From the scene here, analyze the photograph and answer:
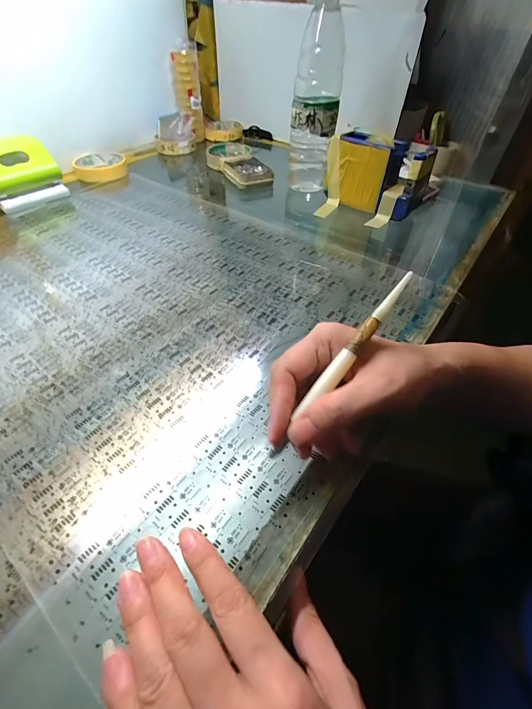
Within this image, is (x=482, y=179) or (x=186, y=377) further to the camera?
(x=482, y=179)

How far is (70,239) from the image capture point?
0.42 meters

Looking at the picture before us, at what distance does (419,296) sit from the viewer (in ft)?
1.14

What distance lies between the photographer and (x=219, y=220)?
1.523 feet

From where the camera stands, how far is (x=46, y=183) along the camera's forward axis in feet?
1.65

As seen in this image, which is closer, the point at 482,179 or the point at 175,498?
the point at 175,498

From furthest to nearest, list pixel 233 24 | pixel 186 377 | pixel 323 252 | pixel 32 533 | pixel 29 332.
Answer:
pixel 233 24, pixel 323 252, pixel 29 332, pixel 186 377, pixel 32 533

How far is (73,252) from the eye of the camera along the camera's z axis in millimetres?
396

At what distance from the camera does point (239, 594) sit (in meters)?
0.15

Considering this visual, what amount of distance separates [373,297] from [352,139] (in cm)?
25.7

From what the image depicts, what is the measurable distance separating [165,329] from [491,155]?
58.6cm

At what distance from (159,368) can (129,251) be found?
0.20 meters

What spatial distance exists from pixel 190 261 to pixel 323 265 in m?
0.15

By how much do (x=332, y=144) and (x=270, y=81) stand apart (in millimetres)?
306

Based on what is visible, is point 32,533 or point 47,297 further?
point 47,297

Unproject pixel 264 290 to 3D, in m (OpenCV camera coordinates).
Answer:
(-0.002, -0.067, 0.348)

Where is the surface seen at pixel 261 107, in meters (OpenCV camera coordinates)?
(-0.010, -0.522, 0.711)

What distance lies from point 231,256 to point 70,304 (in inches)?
7.24

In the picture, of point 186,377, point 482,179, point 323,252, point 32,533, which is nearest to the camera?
point 32,533

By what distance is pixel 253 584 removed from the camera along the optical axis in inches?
6.87

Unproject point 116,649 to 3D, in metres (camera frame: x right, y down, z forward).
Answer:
(-0.067, 0.132, 0.143)

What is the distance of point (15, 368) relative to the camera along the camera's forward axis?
0.27m

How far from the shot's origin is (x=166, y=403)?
0.806 ft
